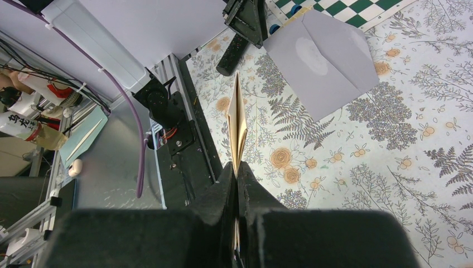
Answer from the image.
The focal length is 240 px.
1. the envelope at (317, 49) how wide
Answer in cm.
Roughly 16.5 cm.
